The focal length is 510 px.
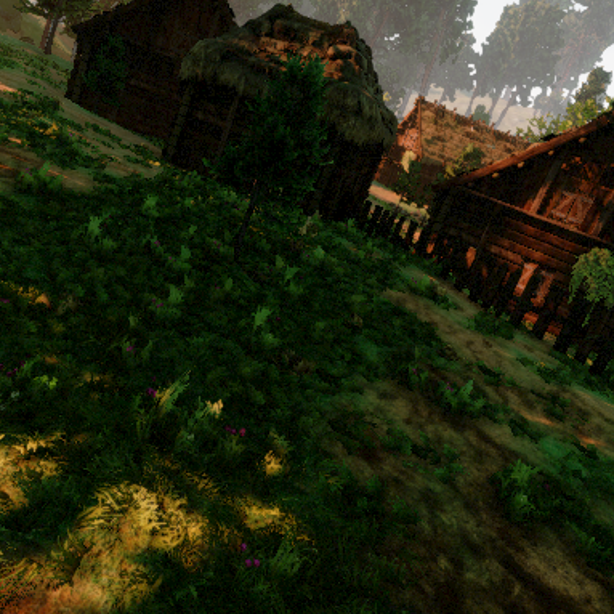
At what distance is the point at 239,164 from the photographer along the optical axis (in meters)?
7.83

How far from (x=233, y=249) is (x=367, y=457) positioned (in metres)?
4.86

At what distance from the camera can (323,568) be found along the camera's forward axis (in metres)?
3.76

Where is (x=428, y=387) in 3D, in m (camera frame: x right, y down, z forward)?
(1.65, 1.05, 7.30)

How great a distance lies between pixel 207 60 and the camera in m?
16.0

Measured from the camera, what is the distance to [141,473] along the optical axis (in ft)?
12.6

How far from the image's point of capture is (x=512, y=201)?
62.7ft

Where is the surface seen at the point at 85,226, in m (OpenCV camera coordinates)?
(-3.24, -1.19, 7.24)

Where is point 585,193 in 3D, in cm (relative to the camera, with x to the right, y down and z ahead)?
(966, -405, 1813)

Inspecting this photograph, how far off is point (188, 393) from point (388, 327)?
461cm

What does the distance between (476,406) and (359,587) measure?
3.57 m

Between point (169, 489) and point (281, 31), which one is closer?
point (169, 489)

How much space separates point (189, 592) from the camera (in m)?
3.16

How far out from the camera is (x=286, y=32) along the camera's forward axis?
16.6 m

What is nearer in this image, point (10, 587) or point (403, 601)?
point (10, 587)

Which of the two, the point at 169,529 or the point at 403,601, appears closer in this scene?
the point at 169,529

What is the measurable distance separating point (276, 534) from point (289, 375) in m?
2.32

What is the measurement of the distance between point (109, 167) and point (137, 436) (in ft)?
31.5

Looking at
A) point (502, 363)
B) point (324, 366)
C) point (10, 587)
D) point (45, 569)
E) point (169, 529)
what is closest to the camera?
point (10, 587)

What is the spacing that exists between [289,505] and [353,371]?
2.77 m

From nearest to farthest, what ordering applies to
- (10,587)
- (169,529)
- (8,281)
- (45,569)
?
(10,587) → (45,569) → (169,529) → (8,281)

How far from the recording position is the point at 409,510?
15.2ft

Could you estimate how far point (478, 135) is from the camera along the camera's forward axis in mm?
43968
